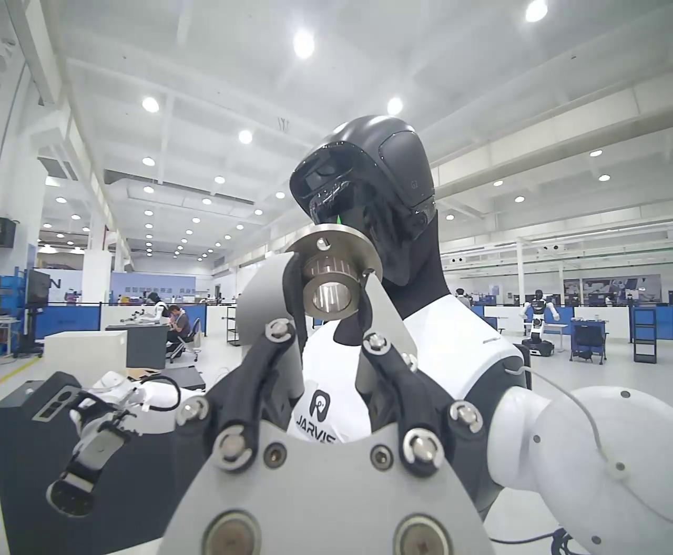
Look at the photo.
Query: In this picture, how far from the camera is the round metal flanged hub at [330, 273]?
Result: The camera is 0.4 ft from the round metal flanged hub at [330, 273].
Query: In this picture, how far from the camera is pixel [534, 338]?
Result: The camera is 21.7 ft from pixel [534, 338].
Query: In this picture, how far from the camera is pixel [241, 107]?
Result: The camera is 14.9 ft from pixel [241, 107].
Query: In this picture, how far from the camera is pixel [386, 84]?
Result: The camera is 13.7 ft from pixel [386, 84].
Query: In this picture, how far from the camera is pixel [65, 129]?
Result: The camera is 13.2 ft from pixel [65, 129].
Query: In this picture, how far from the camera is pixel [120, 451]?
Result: The camera is 1.2 ft from pixel [120, 451].
